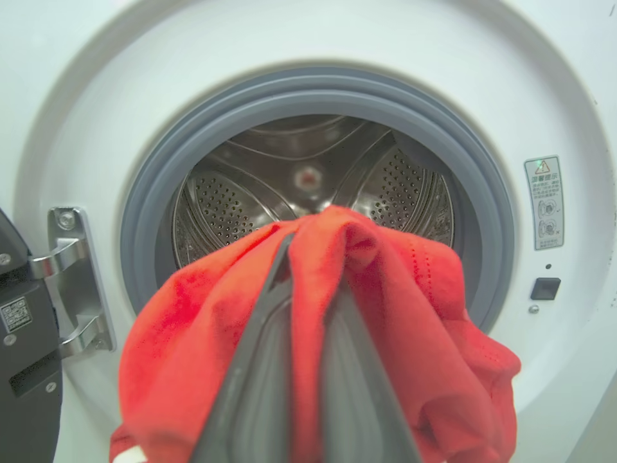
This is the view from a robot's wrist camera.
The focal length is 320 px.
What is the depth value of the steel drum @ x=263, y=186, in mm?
638 millimeters
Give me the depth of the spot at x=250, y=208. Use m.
0.672 meters
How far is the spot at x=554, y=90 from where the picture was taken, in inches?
8.4 inches
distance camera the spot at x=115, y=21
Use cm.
19.2 centimeters
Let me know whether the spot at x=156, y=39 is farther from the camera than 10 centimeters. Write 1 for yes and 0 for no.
1
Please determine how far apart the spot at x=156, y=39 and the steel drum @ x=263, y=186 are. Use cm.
43.3 centimeters
